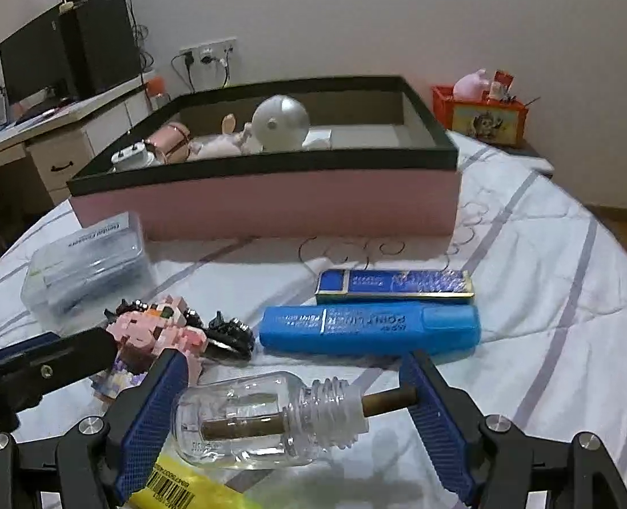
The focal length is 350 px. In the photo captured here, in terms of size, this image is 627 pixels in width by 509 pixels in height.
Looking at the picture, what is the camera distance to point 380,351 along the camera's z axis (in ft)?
0.488

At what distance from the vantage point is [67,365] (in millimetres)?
105

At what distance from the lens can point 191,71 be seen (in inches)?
48.17

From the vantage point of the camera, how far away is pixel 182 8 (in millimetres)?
1062

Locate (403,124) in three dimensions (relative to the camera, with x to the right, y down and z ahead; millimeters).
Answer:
(103, -147, 371)

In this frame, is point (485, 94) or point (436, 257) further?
point (485, 94)

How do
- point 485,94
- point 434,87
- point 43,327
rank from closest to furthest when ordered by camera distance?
point 43,327 → point 485,94 → point 434,87

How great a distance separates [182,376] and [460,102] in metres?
1.201

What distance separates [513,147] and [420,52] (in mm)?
482

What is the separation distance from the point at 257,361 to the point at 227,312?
0.119 feet

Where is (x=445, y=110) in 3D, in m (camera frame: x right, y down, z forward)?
(0.449, -0.484, 1.059)

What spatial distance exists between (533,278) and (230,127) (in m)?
0.275

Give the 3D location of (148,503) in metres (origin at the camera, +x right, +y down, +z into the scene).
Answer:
(-0.056, 0.087, 0.090)

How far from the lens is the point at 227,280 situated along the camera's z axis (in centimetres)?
20.1

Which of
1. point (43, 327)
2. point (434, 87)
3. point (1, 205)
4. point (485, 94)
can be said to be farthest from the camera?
point (1, 205)

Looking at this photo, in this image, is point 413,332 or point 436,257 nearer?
point 413,332

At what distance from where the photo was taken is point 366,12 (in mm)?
1045

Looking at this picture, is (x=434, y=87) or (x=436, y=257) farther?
(x=434, y=87)

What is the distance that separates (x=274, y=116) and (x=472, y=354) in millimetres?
195

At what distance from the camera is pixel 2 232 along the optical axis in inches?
58.98

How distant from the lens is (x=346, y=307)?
163 millimetres

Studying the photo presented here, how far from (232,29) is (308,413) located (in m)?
1.407

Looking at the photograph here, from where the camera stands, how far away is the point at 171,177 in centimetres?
20.9
